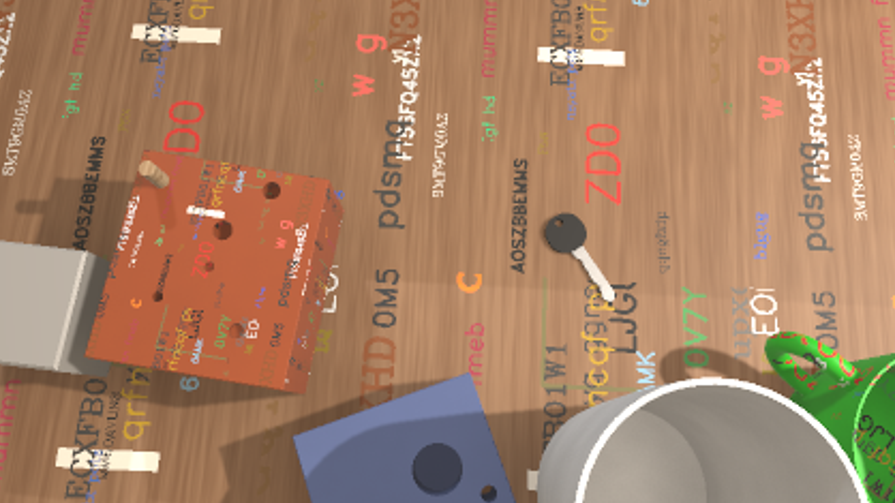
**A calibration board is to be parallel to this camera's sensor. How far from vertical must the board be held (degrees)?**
78

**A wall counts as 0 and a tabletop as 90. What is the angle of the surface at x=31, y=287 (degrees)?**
90

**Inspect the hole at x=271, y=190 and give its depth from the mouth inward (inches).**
0.3

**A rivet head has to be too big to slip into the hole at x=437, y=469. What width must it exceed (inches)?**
0.9

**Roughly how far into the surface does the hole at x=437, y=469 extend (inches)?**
1.1

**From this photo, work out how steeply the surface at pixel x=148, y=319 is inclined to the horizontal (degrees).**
0

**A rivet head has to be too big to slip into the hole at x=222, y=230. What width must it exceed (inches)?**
0.4

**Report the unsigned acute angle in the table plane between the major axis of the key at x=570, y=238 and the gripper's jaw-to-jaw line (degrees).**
65

